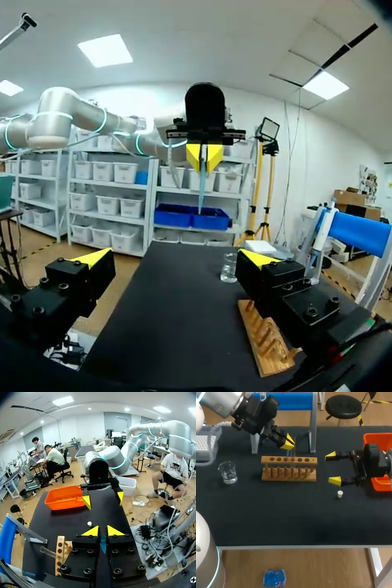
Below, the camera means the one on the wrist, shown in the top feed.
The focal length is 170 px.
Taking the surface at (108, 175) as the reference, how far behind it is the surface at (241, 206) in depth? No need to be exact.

Approximately 0.5 meters

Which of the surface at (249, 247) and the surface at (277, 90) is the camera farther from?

The surface at (277, 90)

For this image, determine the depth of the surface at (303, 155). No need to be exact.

Approximately 2.5 meters

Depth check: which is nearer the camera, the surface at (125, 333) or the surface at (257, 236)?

The surface at (125, 333)

